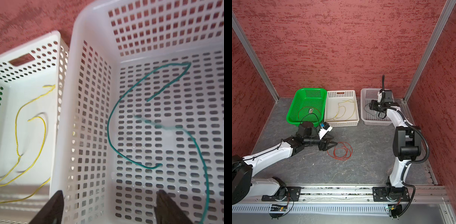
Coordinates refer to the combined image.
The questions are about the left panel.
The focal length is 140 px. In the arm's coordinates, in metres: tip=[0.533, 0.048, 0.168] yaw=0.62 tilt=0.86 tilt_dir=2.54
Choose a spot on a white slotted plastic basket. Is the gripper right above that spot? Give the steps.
White slotted plastic basket: pixel (169, 26)
Where the gripper would land: (140, 185)
Gap right in the picture ≈ 0.067 m
Gap up in the picture ≈ 0.223 m
Picture right, in the arm's axes = (cos(yaw), sin(yaw)) = (cos(0.62), sin(0.62)) = (0.814, 0.581)
Picture up, in the arm's axes = (-sin(yaw), cos(yaw)) = (-0.581, 0.814)
Move = gap right · picture right + gap up · picture up = 0.067 · (0.814, 0.581) + 0.223 · (-0.581, 0.814) = (-0.075, 0.220) m
Target = tip + move = (0.533, 0.048) + (-0.075, 0.220) = (0.458, 0.268) m
Length of the move = √((-0.075)² + 0.220²) = 0.232 m
Lined up (within 0.02 m)? 0.232 ≥ 0.02, so no
